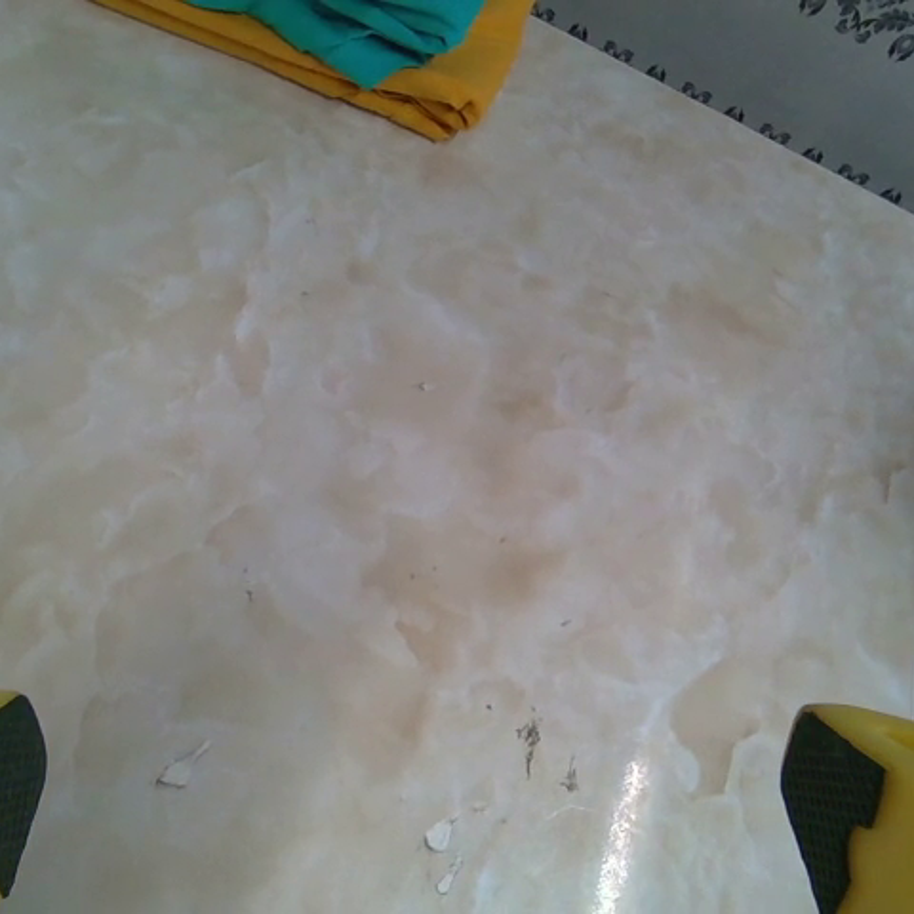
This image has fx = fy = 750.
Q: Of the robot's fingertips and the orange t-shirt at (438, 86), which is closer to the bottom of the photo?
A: The robot's fingertips.
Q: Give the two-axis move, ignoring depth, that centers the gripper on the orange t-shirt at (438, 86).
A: 0.4 inches right / 3.0 inches up.
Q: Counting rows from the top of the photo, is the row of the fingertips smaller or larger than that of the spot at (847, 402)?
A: Larger.
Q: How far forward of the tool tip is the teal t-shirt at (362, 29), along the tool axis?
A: 11.6 inches.
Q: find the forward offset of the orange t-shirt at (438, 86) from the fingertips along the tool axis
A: 11.9 inches.
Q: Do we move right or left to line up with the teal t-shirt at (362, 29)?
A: Left.
